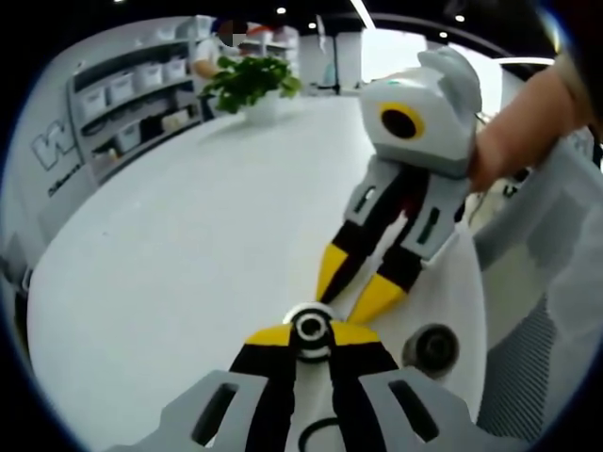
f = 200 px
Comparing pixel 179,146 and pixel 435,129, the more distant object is pixel 179,146.
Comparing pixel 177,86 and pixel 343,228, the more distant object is pixel 177,86.
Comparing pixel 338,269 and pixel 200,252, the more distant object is pixel 200,252.
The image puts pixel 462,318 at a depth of 12.6 centimeters.
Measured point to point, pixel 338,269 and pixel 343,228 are 3.1 centimeters apart.
